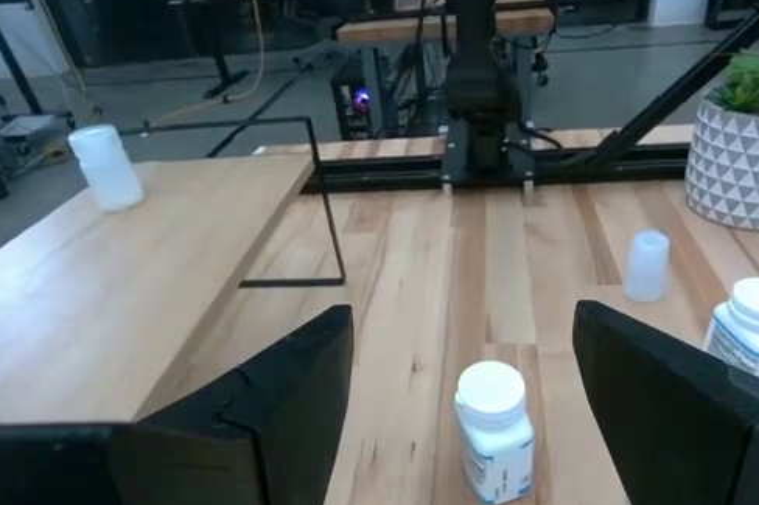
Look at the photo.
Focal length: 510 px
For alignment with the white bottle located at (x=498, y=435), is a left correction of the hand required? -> no
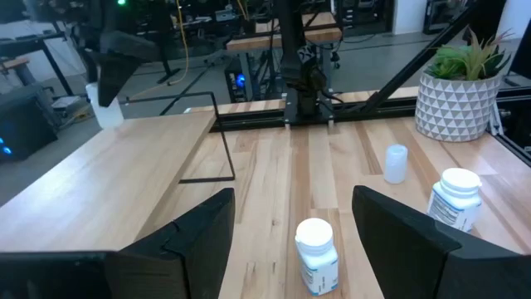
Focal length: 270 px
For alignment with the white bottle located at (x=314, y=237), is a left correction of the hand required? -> no
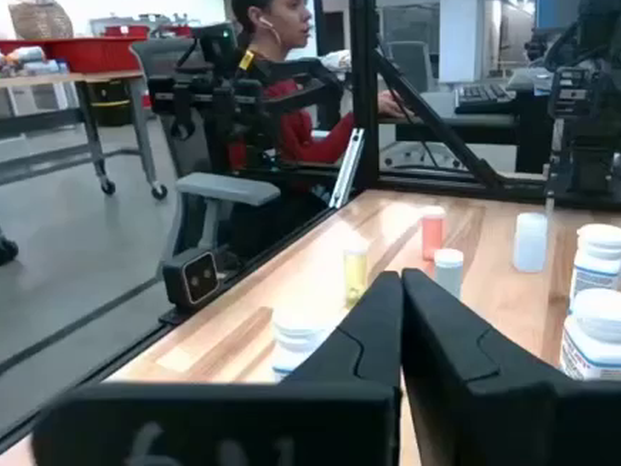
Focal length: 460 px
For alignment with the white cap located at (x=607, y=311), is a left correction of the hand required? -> no
